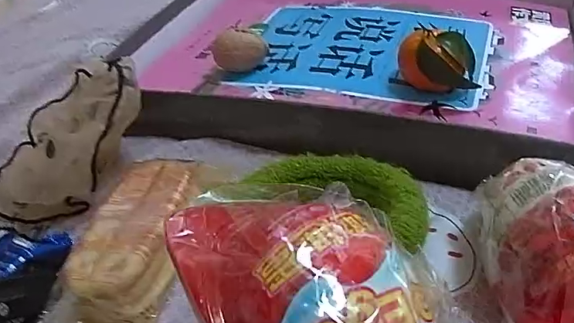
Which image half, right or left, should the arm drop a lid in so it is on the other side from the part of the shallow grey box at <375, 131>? left
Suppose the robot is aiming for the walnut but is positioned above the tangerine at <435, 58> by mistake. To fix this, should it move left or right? left
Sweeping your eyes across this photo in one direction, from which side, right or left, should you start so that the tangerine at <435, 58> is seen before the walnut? right
